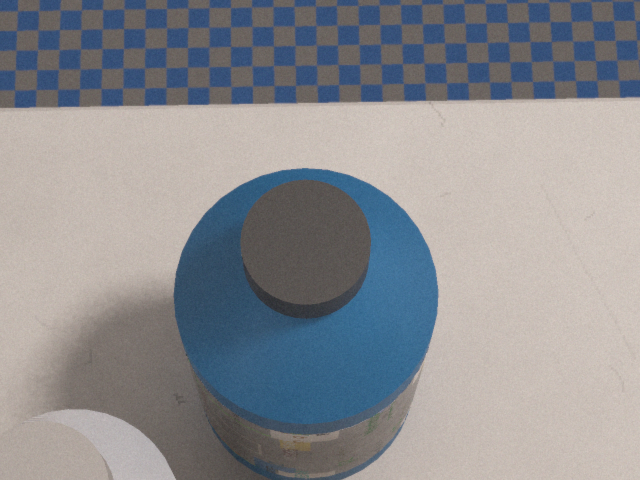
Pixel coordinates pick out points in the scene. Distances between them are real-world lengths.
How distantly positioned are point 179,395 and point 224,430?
49 mm

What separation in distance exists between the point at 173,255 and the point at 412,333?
0.141m

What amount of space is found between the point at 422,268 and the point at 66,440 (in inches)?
4.24

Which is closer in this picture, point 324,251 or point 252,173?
point 324,251

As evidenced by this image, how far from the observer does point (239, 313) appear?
1.295 feet

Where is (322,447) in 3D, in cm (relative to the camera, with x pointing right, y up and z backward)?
(0.1, -5.6, -44.2)

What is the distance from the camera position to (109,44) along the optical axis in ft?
4.750

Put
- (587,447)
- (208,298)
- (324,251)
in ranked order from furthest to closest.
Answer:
(587,447), (208,298), (324,251)

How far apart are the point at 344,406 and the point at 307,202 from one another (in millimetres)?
59

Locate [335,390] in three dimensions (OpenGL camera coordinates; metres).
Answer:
(0.004, -0.037, -0.402)

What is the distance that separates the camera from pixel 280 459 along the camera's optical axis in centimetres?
46.5

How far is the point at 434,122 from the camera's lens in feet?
1.780

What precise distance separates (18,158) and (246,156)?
0.075m

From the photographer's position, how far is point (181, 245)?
53.0cm

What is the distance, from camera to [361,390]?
40.5 cm

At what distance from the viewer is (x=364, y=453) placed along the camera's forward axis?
477 millimetres

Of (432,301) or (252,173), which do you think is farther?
(252,173)

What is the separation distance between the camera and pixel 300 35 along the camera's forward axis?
4.762ft

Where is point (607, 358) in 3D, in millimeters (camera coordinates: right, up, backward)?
(92, -38, -519)

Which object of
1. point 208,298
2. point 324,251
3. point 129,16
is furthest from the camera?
point 129,16

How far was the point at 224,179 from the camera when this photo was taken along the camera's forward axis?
536mm

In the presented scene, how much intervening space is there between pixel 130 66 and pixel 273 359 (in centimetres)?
107.3

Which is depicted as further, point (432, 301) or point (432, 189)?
point (432, 189)
